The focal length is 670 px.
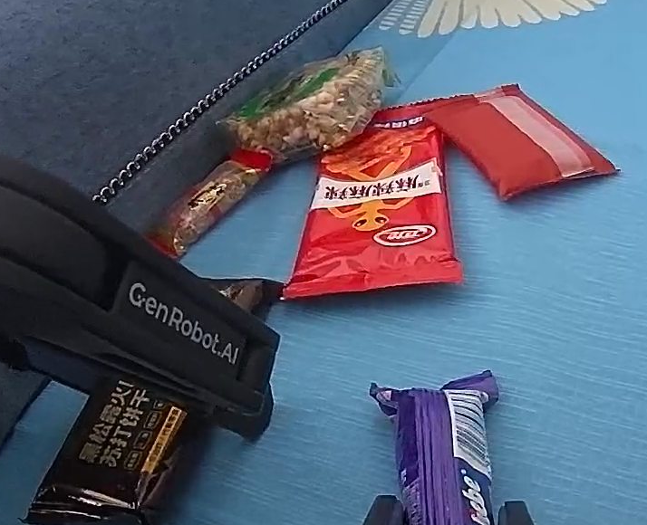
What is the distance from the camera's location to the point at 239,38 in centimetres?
34.7

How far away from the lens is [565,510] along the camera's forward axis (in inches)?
6.61

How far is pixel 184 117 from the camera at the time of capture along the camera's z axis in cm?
32.4

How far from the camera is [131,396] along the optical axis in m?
0.210

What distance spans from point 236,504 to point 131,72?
191mm

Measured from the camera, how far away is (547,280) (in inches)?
9.26

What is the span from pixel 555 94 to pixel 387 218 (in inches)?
5.43

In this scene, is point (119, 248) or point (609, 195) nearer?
point (119, 248)

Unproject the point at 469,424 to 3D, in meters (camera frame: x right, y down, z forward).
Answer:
(0.036, 0.040, 0.161)

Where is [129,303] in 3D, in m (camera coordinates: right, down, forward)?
(-0.035, 0.007, 0.119)

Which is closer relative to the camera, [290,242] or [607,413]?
[607,413]

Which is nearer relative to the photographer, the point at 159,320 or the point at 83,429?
the point at 159,320

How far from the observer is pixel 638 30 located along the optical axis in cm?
37.9

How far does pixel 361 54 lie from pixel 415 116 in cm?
4.3

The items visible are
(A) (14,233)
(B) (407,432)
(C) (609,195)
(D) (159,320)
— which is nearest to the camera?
(A) (14,233)

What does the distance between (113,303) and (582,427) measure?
0.461ft

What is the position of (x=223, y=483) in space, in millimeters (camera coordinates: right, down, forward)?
(-33, 68, 203)

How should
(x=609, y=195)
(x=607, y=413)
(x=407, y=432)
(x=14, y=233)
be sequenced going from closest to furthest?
1. (x=14, y=233)
2. (x=407, y=432)
3. (x=607, y=413)
4. (x=609, y=195)

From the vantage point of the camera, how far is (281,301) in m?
0.255

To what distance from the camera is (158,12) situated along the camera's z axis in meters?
0.292

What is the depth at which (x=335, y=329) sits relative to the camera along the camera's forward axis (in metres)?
0.241

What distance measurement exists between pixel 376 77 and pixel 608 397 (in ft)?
0.654

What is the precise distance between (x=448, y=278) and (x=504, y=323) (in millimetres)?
25
